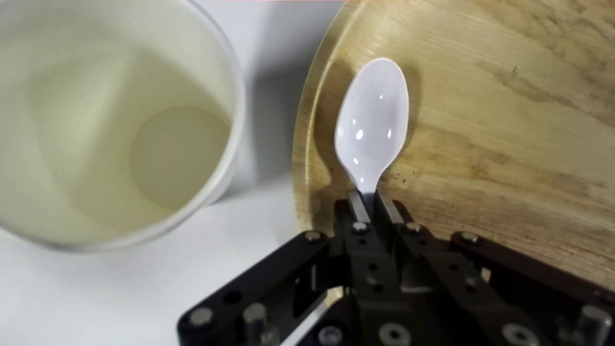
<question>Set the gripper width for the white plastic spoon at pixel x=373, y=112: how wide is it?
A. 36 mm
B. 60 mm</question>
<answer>A.</answer>
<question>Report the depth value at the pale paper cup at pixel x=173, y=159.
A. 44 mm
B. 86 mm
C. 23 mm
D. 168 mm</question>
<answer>D.</answer>
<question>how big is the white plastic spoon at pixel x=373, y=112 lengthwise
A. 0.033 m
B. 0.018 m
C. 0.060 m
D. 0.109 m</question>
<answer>C.</answer>
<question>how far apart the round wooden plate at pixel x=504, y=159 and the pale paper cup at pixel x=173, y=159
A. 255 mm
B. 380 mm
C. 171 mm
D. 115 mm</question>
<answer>C.</answer>
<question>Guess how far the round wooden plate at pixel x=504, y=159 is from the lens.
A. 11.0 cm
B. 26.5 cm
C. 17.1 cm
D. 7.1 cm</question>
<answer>C.</answer>
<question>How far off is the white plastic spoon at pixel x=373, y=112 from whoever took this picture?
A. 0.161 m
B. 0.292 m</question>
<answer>A.</answer>
